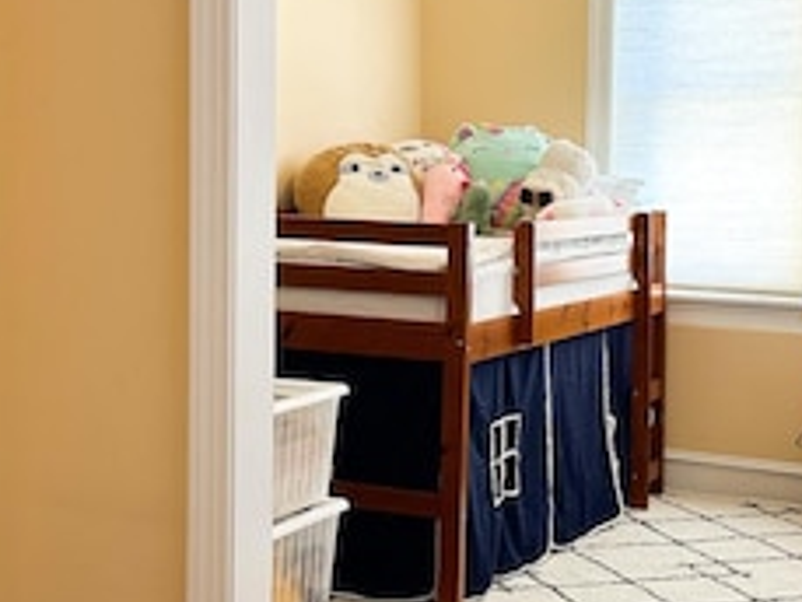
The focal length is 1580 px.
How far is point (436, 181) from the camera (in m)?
4.988
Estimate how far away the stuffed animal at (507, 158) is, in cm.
526.2
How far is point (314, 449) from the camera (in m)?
3.225
